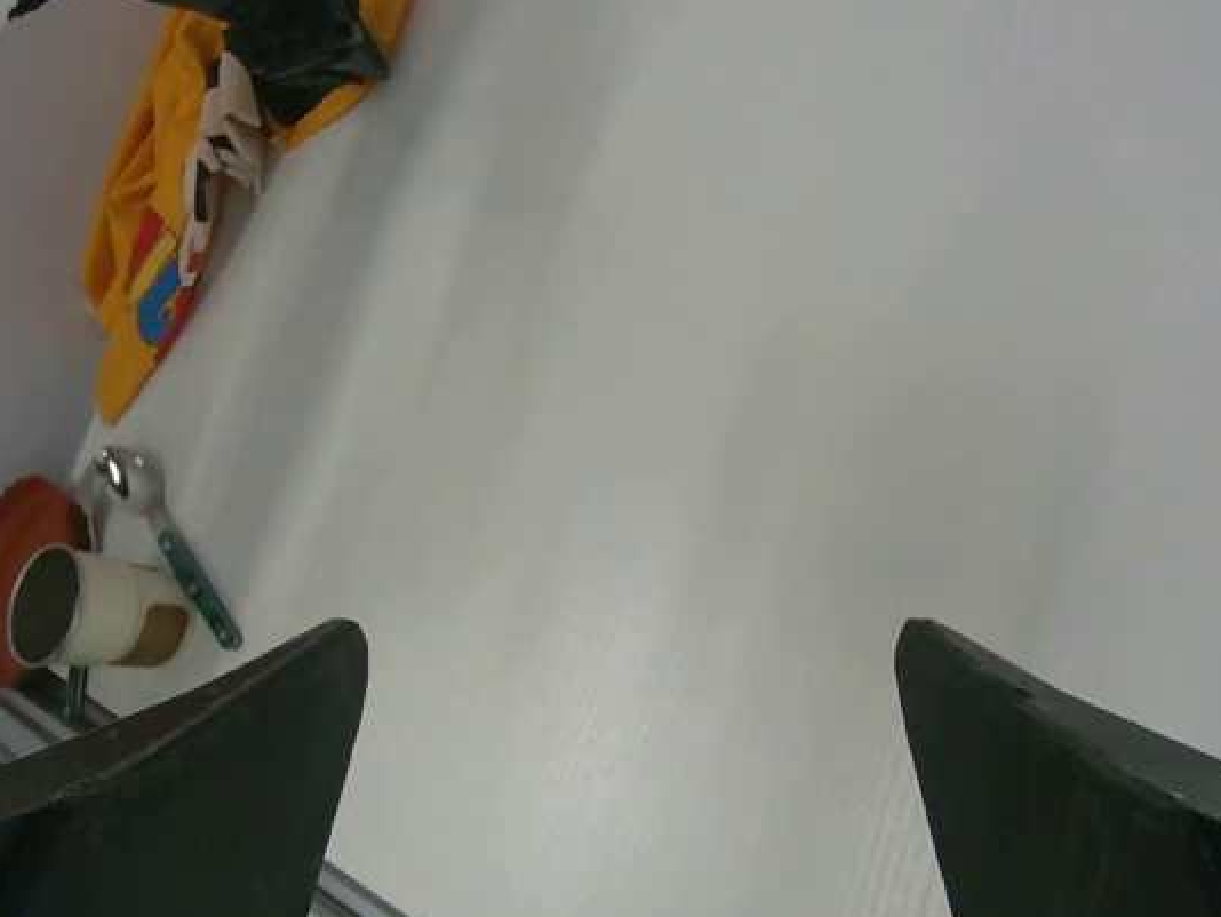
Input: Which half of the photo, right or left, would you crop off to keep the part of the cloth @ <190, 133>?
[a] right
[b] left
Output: a
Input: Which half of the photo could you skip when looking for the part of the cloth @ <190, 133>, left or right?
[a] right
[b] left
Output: a
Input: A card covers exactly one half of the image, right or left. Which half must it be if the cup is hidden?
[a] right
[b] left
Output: b
